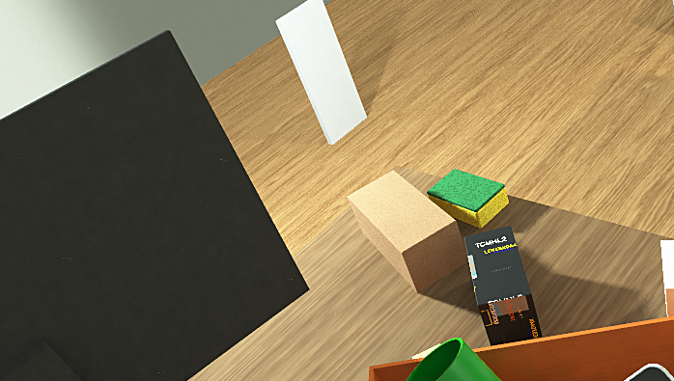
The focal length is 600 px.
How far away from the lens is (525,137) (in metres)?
2.786

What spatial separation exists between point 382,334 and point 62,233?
0.448 meters

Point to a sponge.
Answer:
[468,197]

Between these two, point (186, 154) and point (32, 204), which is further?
point (186, 154)

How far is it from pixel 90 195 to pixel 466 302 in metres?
0.513

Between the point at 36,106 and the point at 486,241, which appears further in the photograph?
the point at 486,241

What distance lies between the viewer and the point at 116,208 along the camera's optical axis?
0.633 metres

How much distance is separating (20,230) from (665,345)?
2.126 ft

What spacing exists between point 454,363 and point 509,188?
210.1cm

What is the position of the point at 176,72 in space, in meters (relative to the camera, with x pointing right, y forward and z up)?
(-0.166, 0.621, 0.122)

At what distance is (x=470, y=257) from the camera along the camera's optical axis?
0.793m

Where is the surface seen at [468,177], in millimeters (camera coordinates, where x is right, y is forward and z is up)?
(221, 1004, 21)

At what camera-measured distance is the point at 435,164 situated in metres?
2.873

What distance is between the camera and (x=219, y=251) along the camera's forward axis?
71.3 cm

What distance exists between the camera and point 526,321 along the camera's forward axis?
734 millimetres

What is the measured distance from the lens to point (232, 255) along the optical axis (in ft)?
2.374

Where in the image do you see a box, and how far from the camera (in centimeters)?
(408, 230), 87.9 centimeters

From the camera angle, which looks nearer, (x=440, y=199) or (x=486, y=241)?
(x=486, y=241)

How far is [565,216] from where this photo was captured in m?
0.906
